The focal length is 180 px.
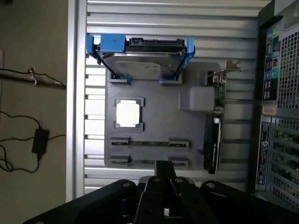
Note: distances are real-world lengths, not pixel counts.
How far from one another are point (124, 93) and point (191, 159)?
180 mm

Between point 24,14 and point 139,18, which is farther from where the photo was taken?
point 24,14

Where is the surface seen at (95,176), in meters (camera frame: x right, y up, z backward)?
(-0.109, -0.127, -0.373)

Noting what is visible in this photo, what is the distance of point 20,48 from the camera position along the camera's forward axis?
1.225m

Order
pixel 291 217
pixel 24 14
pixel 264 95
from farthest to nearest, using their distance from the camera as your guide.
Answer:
pixel 24 14
pixel 264 95
pixel 291 217

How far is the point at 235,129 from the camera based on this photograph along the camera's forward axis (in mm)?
359

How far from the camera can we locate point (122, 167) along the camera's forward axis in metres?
0.364

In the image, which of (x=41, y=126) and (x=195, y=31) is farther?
(x=41, y=126)

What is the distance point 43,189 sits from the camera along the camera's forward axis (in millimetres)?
1259

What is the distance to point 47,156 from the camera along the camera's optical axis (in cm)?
124.2

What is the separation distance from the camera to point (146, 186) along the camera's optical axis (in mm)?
102

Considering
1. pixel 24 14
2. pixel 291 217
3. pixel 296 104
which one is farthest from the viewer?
pixel 24 14

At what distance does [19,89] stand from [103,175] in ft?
3.918

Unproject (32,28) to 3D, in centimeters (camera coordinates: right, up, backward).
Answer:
(-78.1, 57.3, -121.8)

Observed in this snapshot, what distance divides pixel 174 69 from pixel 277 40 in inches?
7.47

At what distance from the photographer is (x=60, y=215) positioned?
0.075 metres

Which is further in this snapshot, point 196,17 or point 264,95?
point 196,17

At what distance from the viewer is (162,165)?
0.474 feet

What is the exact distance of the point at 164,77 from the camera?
0.327 metres

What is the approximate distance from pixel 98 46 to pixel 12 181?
149.3 cm

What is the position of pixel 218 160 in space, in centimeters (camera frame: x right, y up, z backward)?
(10.5, -7.1, -28.1)

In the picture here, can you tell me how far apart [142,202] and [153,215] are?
0.010 metres

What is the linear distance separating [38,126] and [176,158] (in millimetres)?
1193
